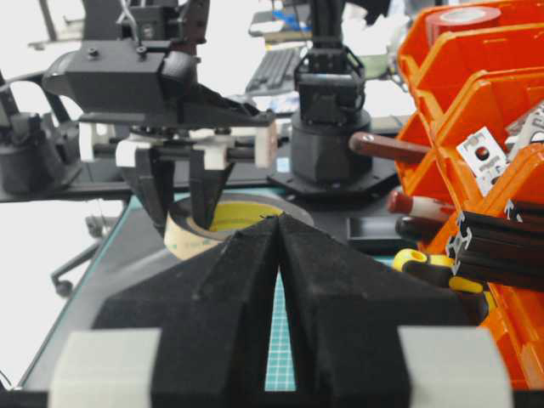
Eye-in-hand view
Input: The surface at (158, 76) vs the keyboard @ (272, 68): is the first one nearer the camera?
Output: yes
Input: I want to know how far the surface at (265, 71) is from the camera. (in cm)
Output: approx. 119.2 centimeters
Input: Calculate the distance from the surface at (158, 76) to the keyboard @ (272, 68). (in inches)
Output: approx. 35.3 inches
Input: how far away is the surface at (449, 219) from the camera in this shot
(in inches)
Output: approx. 15.4 inches
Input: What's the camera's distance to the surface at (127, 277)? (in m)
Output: approx. 0.564 meters
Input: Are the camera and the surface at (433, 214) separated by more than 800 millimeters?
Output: no
